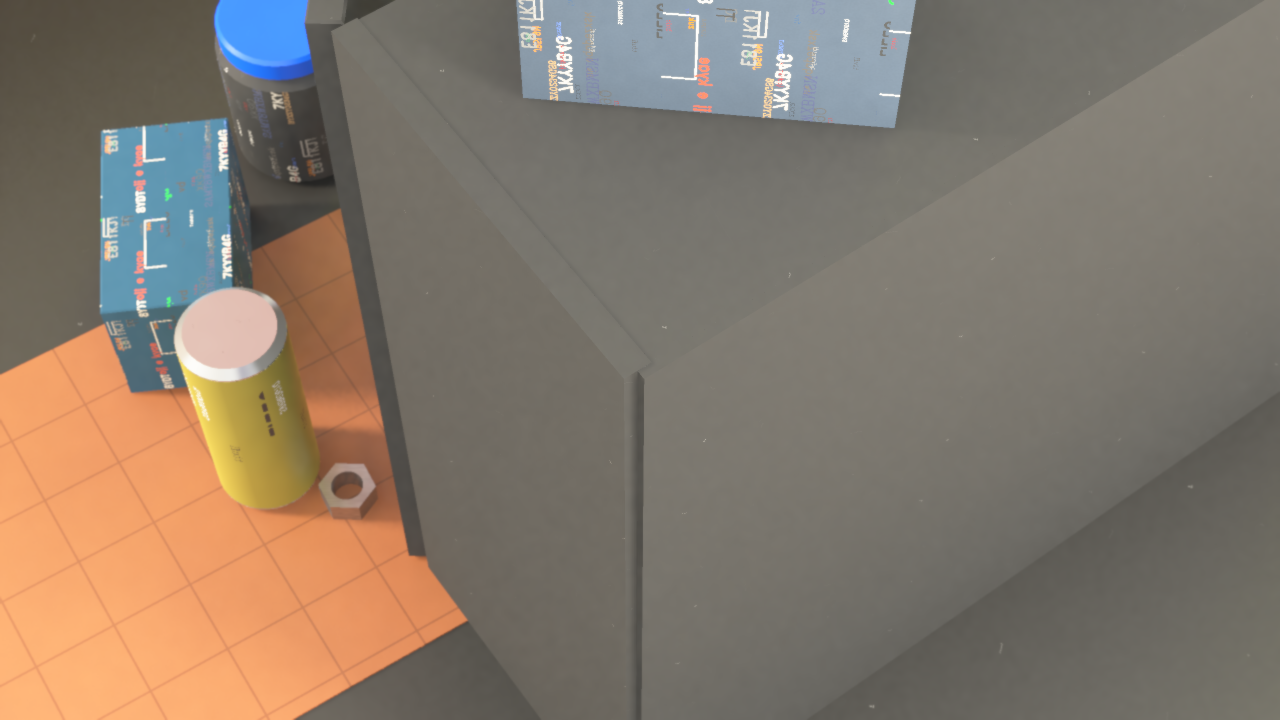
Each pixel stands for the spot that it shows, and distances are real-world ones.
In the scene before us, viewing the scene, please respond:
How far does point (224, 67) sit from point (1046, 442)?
0.493 m

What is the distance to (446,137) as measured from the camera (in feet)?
2.319

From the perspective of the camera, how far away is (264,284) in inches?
46.14

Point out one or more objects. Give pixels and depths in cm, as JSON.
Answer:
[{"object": "box", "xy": [167, 238], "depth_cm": 109.2}, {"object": "can", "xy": [249, 396], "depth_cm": 100.0}]

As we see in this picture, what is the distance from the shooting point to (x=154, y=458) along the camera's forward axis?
111.2 centimetres

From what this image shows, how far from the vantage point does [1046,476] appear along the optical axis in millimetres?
988

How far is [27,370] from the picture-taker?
1141mm

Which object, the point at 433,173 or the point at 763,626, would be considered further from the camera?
the point at 763,626

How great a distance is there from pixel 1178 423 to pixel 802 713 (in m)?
0.240

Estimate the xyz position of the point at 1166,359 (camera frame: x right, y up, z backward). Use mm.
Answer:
(242, 0, -972)

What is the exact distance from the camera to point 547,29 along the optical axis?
68.5 cm

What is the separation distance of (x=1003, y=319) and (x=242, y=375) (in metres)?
0.371

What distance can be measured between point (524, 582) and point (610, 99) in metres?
0.276

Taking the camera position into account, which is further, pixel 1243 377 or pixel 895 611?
pixel 1243 377

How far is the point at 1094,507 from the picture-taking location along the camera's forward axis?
1077mm

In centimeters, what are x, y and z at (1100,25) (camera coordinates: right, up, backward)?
(16.0, 11.6, -73.5)

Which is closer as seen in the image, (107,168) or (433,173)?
(433,173)

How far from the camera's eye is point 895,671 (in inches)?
41.32
